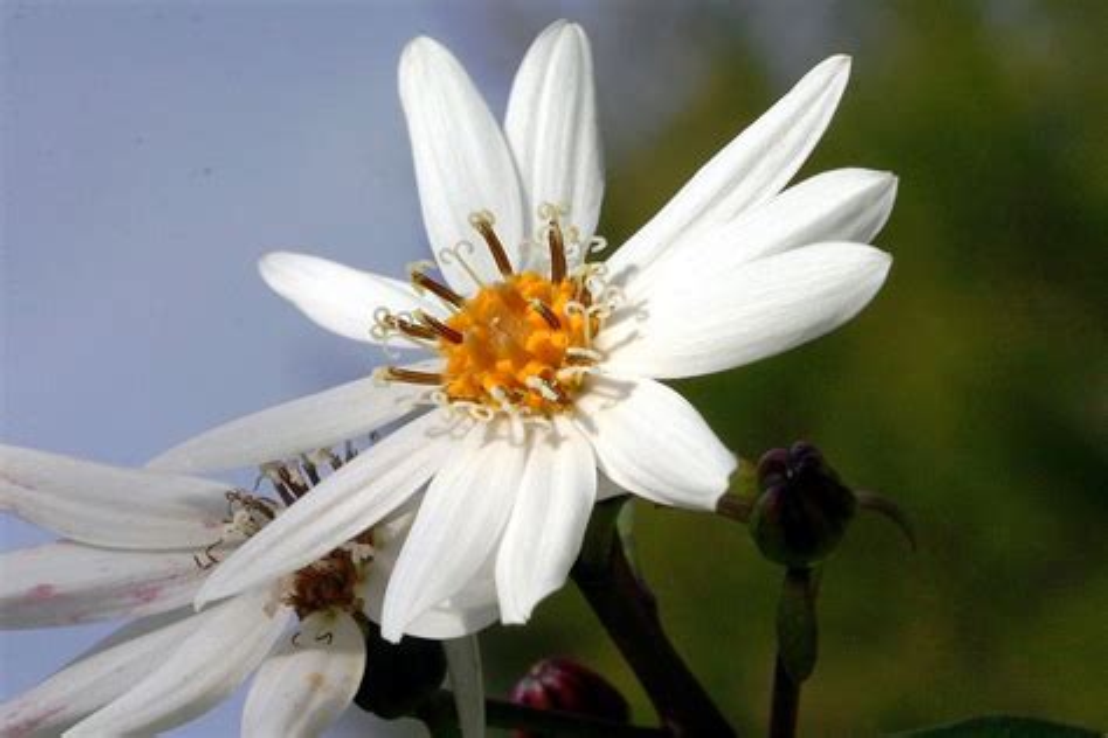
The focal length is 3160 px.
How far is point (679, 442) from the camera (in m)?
0.173
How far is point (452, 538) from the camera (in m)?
0.173
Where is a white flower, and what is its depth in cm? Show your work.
Position in the image: (552, 332)
Edge pixels: (202, 592), (847, 73)
Size in pixels = sqrt((847 - 202)^2 + (592 - 73)^2) = 828 px
Real size: about 4.9 cm
Depth = focal length * real size / size in pixels = 3160 * 4.9 / 828 = 18.7 cm
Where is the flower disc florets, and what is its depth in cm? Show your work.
Position in the image: (510, 330)
Edge pixels: (386, 379), (601, 274)
Size in pixels = sqrt((601 - 386)^2 + (379 - 274)^2) = 239 px
Real size: about 1.5 cm
Depth = focal length * real size / size in pixels = 3160 * 1.5 / 239 = 19.8 cm
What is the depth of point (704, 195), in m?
0.190
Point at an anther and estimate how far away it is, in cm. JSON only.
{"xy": [492, 241], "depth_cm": 20.1}
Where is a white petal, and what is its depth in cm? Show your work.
Position in the image: (744, 311)
Edge pixels: (608, 353), (891, 262)
Size in pixels = sqrt((891 - 608)^2 + (353 - 262)^2) = 297 px
Real size: about 1.7 cm
Depth = focal length * real size / size in pixels = 3160 * 1.7 / 297 = 18.1 cm
